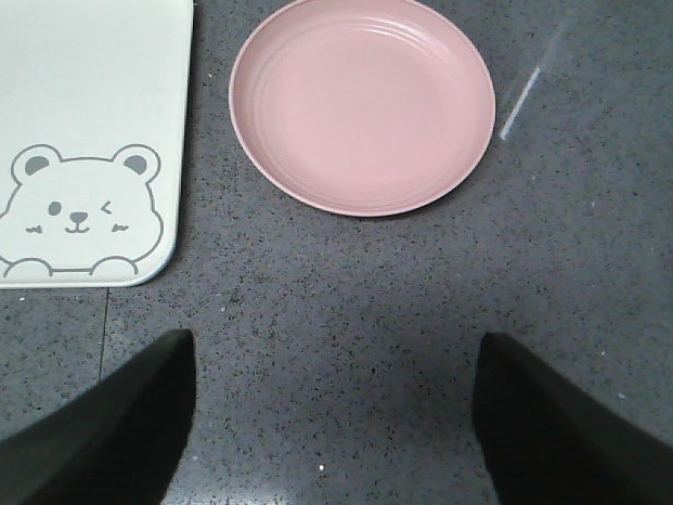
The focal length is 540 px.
Is the distance from the camera to point (x=418, y=238) greater than the distance to point (x=669, y=460)? Return a boolean. Answer: true
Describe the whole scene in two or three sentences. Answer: An empty pink plate sits near the top of a dark grey speckled surface. To its left is a flat white board or tray with rounded corners, decorated with a line drawing of a winking bear. Two dark, blurry gripper fingers reach in from the bottom corners of the view.
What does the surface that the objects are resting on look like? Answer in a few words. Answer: Dark grey, speckled surface
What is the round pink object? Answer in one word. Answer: Plate
Estimate the distance from the camera to the plate located at (x=362, y=102). Answer: 41.7 cm
